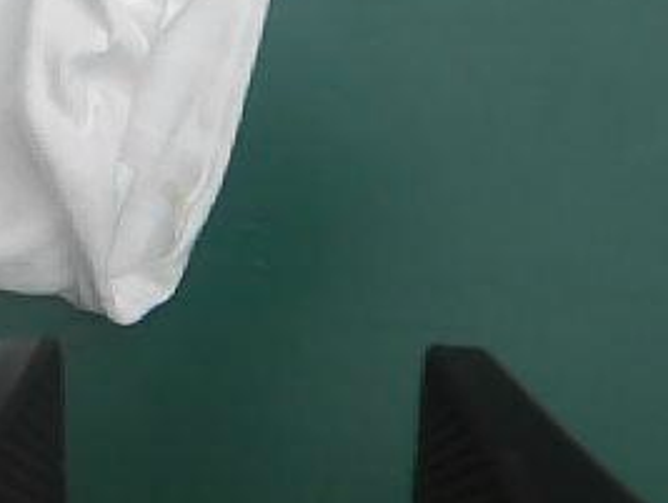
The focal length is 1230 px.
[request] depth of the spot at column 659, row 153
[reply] 28.1cm.
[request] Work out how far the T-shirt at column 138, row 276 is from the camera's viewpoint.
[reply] 26.9cm.
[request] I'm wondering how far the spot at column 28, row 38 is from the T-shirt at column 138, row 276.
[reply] 5.7cm.
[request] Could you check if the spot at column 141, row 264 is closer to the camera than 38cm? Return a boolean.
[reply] True
